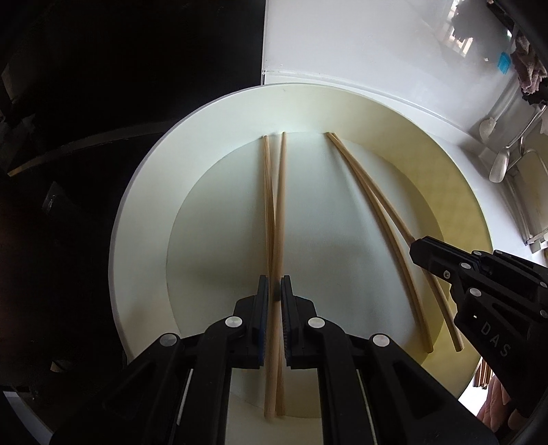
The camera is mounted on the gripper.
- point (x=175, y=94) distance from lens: 19.0cm.
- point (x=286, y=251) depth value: 15.0cm.
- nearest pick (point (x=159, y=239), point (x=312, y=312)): Point (x=312, y=312).
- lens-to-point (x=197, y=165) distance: 16.0cm.
